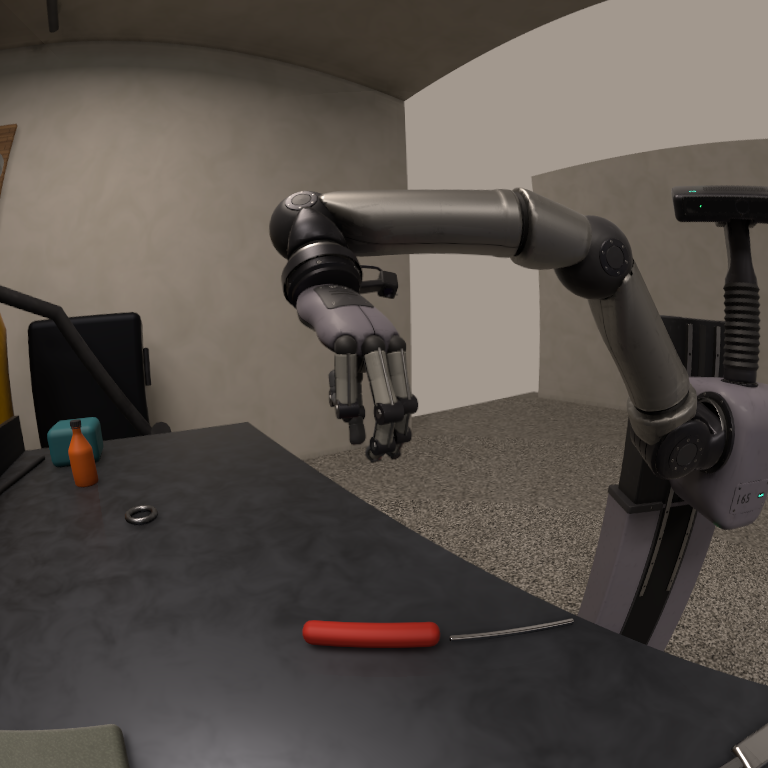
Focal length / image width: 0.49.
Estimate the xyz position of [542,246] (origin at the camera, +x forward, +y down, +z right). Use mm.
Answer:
(303, -125, 144)

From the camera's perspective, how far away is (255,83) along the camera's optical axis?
2.534 m

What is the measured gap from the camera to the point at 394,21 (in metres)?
2.144

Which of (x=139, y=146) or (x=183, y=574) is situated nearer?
(x=183, y=574)

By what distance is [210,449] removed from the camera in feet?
2.929

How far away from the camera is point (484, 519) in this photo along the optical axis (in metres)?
2.142

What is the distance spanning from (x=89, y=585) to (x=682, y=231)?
20.288 feet

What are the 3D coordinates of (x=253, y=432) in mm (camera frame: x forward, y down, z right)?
(1067, 146, -392)

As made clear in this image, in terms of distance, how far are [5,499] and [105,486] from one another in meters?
0.251

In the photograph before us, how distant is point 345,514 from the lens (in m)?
0.572

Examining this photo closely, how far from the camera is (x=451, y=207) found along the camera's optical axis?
294 millimetres

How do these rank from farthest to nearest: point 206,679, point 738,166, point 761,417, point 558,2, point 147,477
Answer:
point 738,166, point 558,2, point 147,477, point 761,417, point 206,679

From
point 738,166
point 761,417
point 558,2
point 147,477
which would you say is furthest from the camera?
point 738,166

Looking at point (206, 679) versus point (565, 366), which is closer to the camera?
point (206, 679)

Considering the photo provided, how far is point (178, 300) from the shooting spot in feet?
8.284

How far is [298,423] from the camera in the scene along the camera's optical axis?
3.257m

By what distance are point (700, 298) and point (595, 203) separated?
222.6 cm

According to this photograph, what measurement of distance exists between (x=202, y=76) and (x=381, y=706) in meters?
3.951

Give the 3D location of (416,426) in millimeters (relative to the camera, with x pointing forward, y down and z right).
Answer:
(4471, 513, 392)

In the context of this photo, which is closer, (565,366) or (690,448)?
(690,448)

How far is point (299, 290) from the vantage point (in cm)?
27.0

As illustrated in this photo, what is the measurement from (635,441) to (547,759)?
419mm

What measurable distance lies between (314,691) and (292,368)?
305.4 centimetres
